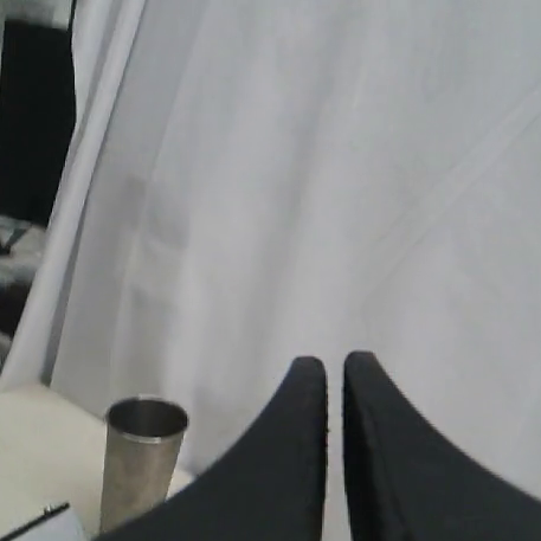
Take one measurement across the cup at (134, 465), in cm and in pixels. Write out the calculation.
True span ≈ 7.5 cm
Edge pixels: (104, 463), (174, 468)
Span in pixels = sqrt((174 - 104)^2 + (468 - 463)^2) = 70 px
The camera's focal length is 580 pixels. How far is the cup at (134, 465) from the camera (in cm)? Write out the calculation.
Distance = focal length * true span / span in pixels = 580 * 7.5 / 70 = 62.1 cm
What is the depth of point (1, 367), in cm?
85.6
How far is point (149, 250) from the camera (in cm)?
74.0
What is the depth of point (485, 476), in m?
0.069
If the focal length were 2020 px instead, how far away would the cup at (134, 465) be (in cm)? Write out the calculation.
Distance = focal length * true span / span in pixels = 2020 * 7.5 / 70 = 216.4 cm
